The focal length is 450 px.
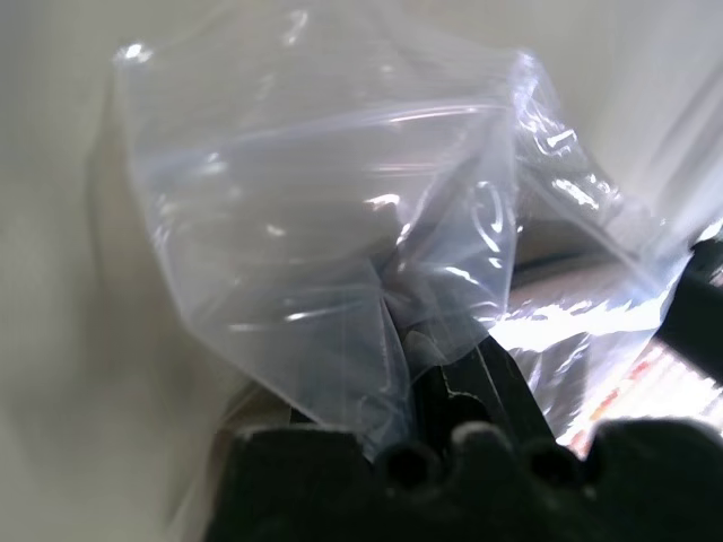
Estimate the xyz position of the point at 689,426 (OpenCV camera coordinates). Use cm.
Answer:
(4.6, 2.2, 6.1)

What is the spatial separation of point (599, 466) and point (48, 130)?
9.3 centimetres

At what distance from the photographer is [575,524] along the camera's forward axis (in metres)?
0.047

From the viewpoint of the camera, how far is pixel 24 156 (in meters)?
0.069

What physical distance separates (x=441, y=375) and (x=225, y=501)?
0.035 m

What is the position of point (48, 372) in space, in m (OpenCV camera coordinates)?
(-0.062, 0.021, 0.089)

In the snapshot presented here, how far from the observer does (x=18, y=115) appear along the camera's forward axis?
0.066 meters

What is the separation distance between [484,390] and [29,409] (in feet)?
0.297

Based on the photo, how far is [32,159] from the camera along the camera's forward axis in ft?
0.230

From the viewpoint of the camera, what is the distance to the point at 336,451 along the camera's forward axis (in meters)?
0.056

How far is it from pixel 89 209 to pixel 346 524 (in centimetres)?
7.2

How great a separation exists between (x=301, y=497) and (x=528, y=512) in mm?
25

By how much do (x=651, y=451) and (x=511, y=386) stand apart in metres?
0.019

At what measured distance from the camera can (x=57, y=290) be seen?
3.25 inches

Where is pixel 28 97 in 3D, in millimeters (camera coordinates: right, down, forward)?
(-49, -26, 66)

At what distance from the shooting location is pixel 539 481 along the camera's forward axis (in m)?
0.053

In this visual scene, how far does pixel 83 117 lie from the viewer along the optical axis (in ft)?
0.243

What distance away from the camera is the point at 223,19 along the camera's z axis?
86mm
